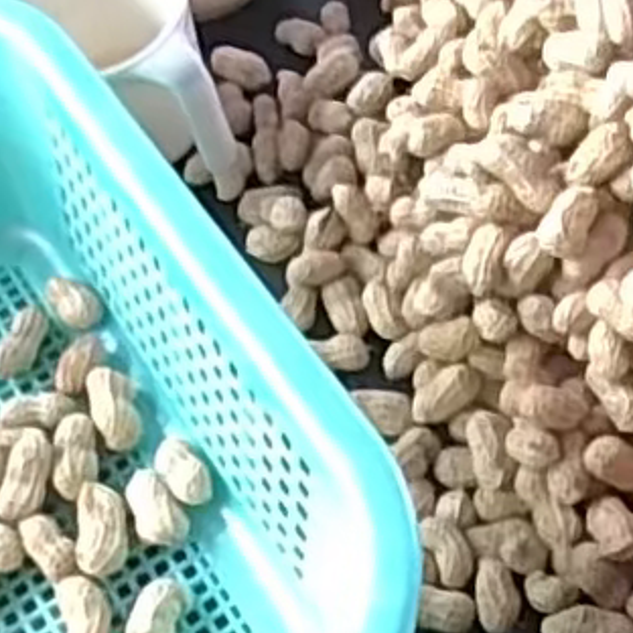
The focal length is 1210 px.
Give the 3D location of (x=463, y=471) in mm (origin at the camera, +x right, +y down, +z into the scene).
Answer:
(50, 53, 412)

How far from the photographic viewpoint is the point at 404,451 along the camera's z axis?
1.364 ft

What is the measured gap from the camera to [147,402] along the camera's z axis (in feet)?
1.414

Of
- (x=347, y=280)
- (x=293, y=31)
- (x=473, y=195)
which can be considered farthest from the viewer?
(x=293, y=31)

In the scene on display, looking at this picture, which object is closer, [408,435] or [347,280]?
[408,435]

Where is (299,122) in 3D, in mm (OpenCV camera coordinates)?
(-7, -79, 497)

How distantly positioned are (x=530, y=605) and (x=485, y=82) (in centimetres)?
18.3

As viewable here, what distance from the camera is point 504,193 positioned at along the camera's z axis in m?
0.403

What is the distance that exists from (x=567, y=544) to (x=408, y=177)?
0.147 meters

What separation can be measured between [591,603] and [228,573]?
11.8cm

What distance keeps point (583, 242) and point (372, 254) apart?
0.336 ft

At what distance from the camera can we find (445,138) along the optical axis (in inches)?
16.95

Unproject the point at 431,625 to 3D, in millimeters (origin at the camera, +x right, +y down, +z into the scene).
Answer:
(37, 99, 384)

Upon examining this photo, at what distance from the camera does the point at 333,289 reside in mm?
460

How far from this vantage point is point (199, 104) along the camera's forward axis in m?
0.463

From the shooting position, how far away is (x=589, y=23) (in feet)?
1.347

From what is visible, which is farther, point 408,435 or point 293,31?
point 293,31

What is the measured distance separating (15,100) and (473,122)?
0.163 meters

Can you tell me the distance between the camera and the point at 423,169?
17.41 inches

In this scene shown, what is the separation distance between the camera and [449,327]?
0.418 metres

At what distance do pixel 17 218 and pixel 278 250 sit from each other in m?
0.100

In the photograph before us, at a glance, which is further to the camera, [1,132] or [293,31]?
[293,31]

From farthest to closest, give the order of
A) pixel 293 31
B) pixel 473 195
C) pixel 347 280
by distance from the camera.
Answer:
pixel 293 31 > pixel 347 280 > pixel 473 195
